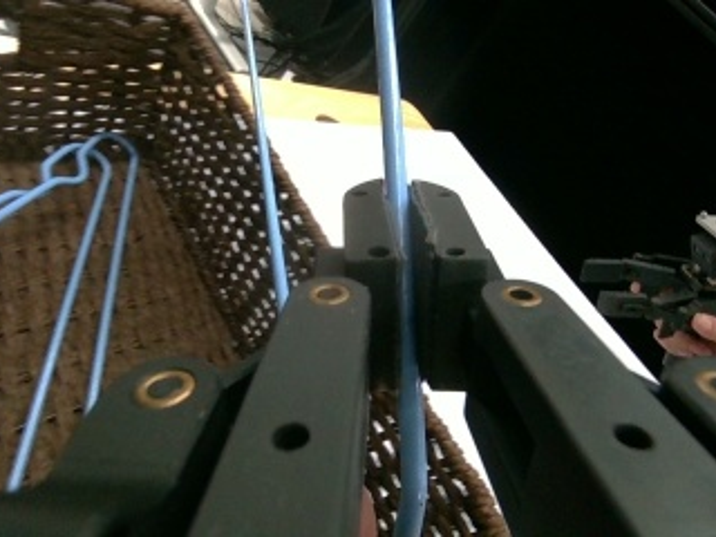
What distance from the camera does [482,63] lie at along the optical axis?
1469 mm

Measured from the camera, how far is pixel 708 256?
1.404ft

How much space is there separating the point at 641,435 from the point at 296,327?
0.152 ft

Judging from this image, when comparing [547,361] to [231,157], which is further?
[231,157]

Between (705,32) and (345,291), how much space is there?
134.0cm

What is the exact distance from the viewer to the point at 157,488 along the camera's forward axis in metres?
0.049

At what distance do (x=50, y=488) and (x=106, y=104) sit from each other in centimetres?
35.1

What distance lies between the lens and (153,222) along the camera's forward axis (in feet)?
1.140

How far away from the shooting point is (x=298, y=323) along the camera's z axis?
74 mm

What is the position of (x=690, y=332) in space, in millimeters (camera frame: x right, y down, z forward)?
(316, 61, 452)

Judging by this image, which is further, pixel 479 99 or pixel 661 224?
pixel 479 99

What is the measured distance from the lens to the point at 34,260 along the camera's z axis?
284mm

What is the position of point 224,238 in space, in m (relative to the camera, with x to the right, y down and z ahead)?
(-0.086, -0.020, 0.316)

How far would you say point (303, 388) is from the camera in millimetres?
61

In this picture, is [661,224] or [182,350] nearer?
[182,350]

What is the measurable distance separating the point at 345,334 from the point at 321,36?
2108 mm

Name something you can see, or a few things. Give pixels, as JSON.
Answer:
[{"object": "blue hanger", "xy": [390, 101]}]

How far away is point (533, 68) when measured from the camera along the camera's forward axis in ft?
4.432
